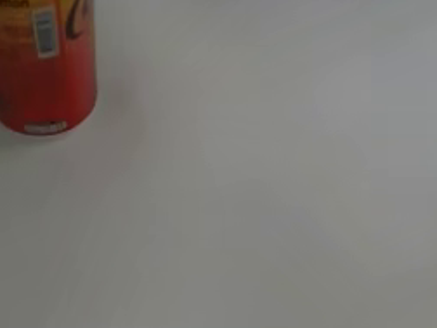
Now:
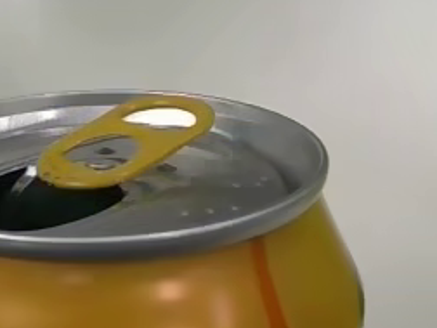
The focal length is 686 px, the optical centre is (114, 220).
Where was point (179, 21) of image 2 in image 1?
out of view
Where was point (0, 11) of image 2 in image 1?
out of view
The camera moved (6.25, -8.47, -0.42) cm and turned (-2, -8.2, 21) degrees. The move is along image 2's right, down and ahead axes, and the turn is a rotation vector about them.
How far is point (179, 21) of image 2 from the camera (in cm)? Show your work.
In image 1: out of view, so can't triangulate
Depth ≈ 45.5 cm
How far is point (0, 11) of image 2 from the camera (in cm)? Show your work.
In image 1: out of view, so can't triangulate
Depth ≈ 50.6 cm
